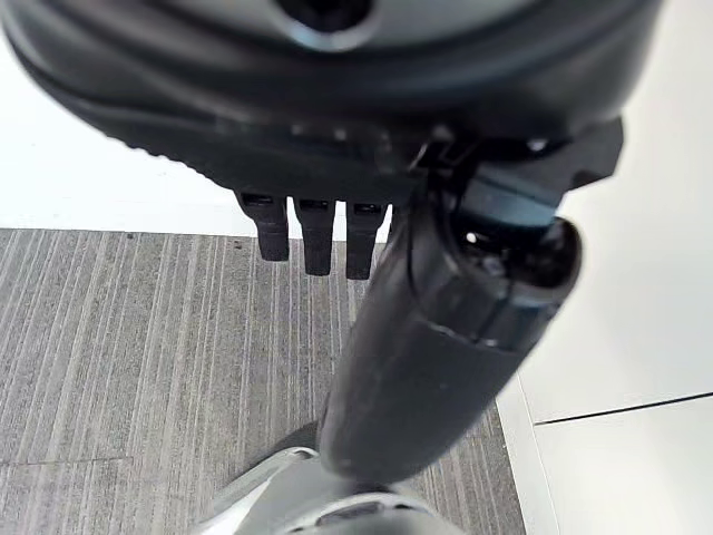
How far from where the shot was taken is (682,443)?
0.324 meters

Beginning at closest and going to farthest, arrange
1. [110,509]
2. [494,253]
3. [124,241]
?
1. [494,253]
2. [110,509]
3. [124,241]

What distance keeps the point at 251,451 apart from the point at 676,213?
0.651 meters

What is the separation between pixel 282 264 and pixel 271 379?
9.43 inches

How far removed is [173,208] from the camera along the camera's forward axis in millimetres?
631

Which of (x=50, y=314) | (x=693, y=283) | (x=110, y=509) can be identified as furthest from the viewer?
(x=50, y=314)

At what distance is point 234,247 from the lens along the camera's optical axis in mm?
719

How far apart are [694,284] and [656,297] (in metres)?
0.039

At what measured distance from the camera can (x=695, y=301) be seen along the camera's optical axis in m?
0.311

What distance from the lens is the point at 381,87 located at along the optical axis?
5.0 centimetres

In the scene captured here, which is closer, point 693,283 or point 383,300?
point 383,300

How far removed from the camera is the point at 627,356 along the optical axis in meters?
0.383

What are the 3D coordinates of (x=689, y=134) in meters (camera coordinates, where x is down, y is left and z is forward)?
(-0.139, -0.300, 0.314)

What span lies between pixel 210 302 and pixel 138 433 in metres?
0.242

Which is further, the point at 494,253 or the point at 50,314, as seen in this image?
the point at 50,314

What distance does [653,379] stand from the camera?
0.354 meters

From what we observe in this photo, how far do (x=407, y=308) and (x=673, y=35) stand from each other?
1.525 ft

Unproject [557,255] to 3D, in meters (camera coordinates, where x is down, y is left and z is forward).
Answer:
(-0.005, -0.034, 0.061)

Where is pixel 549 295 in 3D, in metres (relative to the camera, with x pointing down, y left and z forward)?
(0.003, -0.032, 0.060)

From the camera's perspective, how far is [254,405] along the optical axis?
593 millimetres

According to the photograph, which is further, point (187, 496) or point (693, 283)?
point (187, 496)

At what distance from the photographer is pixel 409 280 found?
0.061 meters

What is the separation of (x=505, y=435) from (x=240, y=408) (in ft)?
1.611
